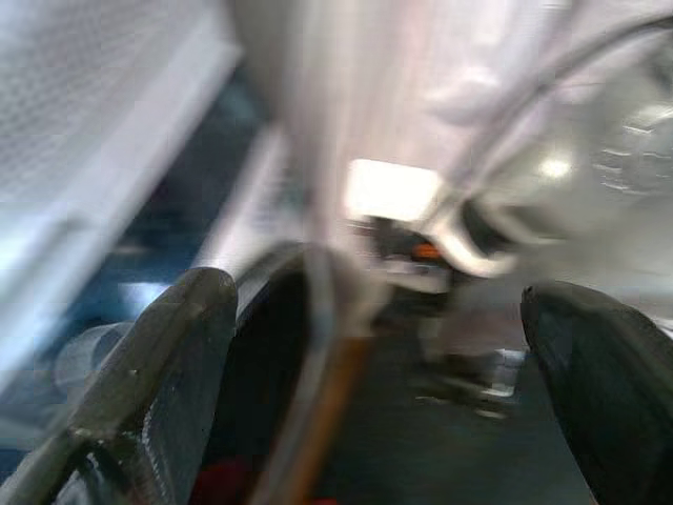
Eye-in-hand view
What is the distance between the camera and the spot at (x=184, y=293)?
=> 0.081 metres
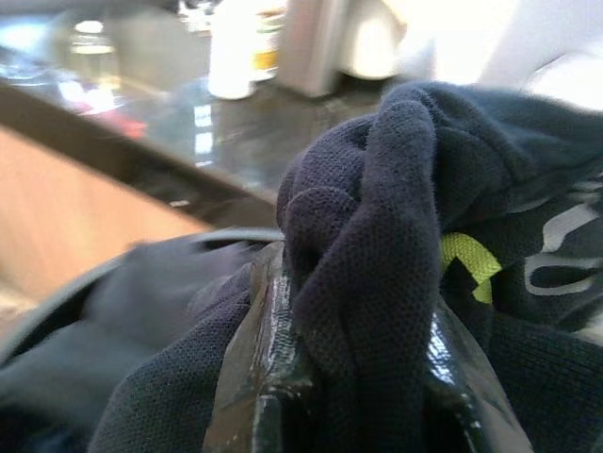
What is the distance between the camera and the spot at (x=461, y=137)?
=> 0.075 metres
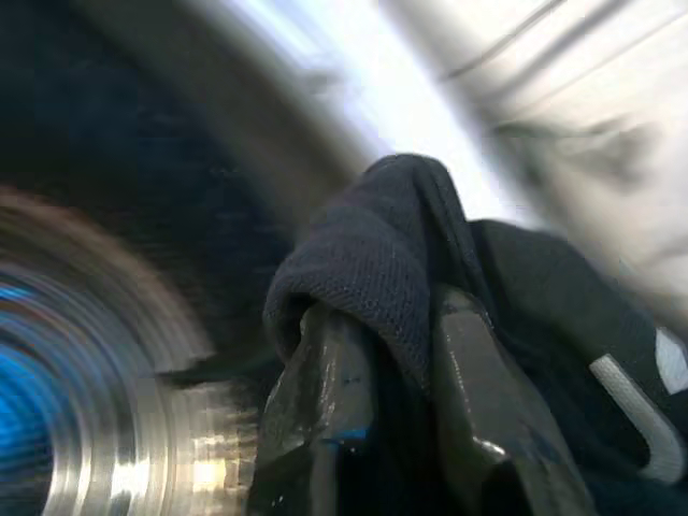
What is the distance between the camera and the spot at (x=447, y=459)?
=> 0.062 metres
